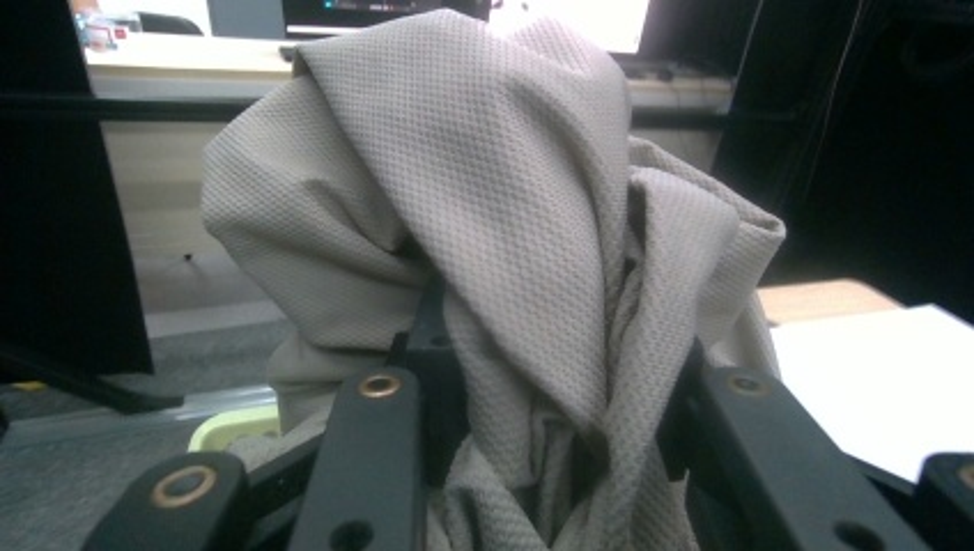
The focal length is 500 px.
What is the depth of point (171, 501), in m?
0.056
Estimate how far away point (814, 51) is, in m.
1.335
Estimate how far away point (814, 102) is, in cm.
138.1
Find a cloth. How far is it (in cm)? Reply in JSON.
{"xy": [437, 141], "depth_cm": 8.4}
